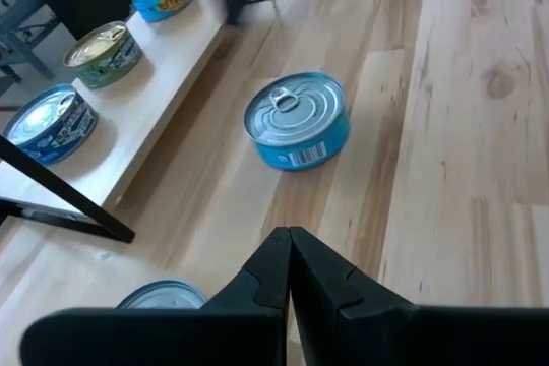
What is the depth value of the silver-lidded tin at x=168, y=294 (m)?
It's about 0.207 metres away.
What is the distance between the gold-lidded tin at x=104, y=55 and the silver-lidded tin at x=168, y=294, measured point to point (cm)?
It's about 29.2 centimetres.
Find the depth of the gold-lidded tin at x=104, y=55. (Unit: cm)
It's about 36.6 centimetres away.
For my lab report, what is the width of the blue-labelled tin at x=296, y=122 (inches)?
Approximately 3.1 inches.
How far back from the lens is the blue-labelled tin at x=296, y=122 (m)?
Approximately 0.259 metres.
